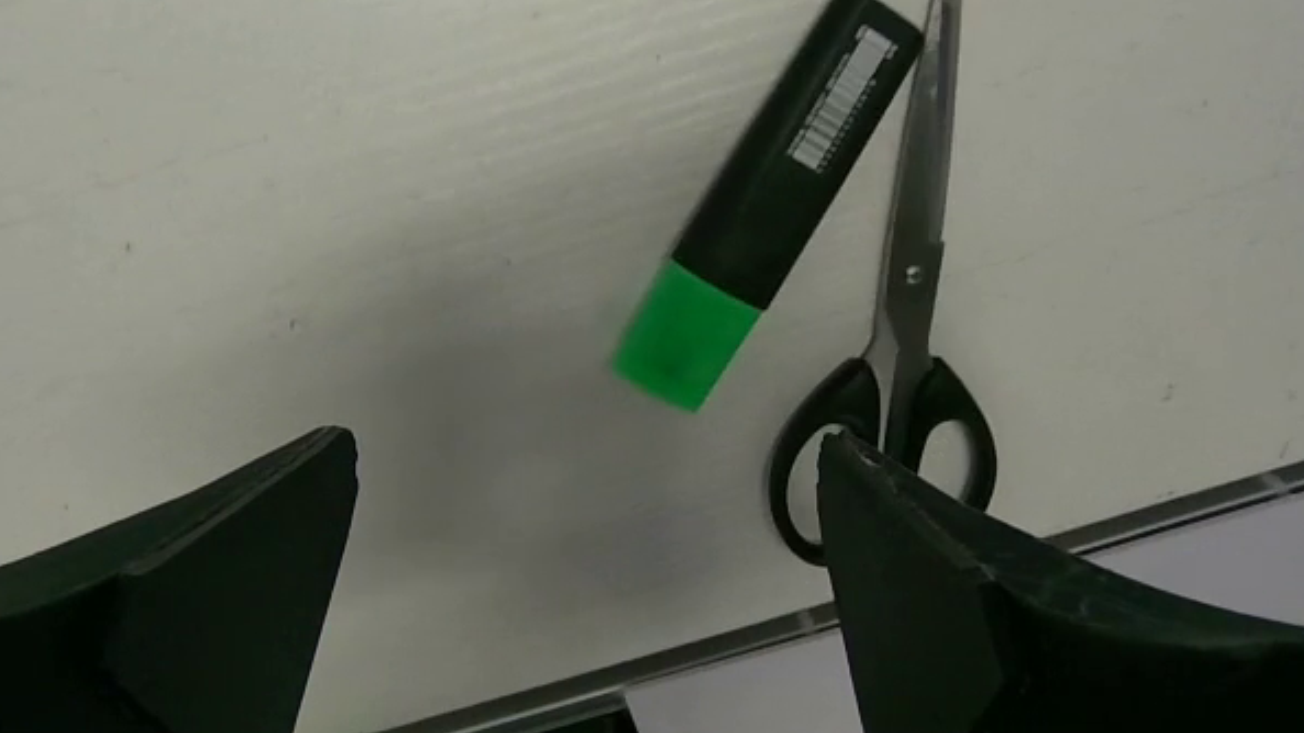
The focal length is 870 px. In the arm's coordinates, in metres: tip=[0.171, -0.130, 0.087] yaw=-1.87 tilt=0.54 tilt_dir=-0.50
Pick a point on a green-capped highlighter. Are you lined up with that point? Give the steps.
Green-capped highlighter: at (773, 227)
Going straight down, the gripper lands at: (559, 316)
Offset right in the picture ≈ 0.050 m
Offset up in the picture ≈ 0.025 m
Picture right, in the arm's axes = (cos(yaw), sin(yaw)) = (cos(-1.87), sin(-1.87)) = (-0.295, -0.956)
Picture up, in the arm's axes = (-sin(yaw), cos(yaw)) = (0.956, -0.295)
Move = offset right * picture right + offset up * picture up = 0.050 * (-0.295, -0.956) + 0.025 * (0.956, -0.295) = (0.009, -0.055) m
New position = tip + move = (0.171, -0.130) + (0.009, -0.055) = (0.180, -0.185) m
Length of the move = sqrt(0.009^2 + (-0.055)^2) = 0.056 m
Lined up (within 0.02 m)? 0.056 >= 0.02, so no
